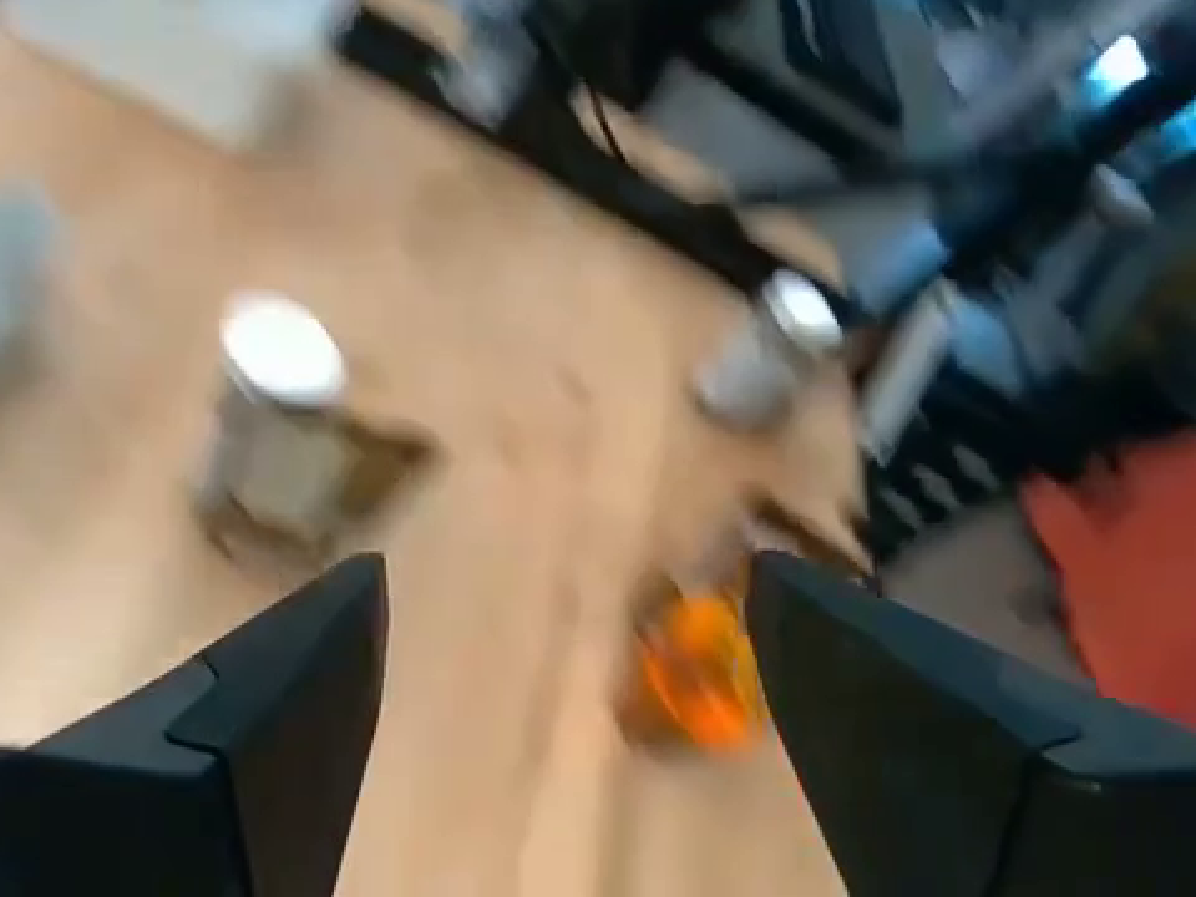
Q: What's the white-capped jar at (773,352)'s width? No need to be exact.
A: 6 cm
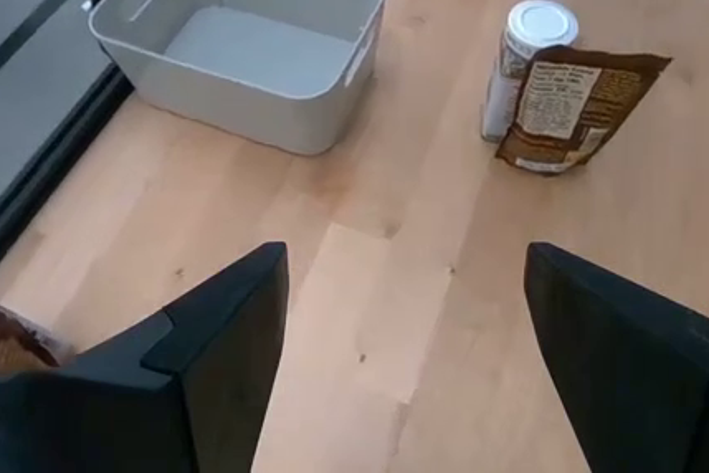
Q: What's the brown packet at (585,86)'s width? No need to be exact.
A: 7 cm
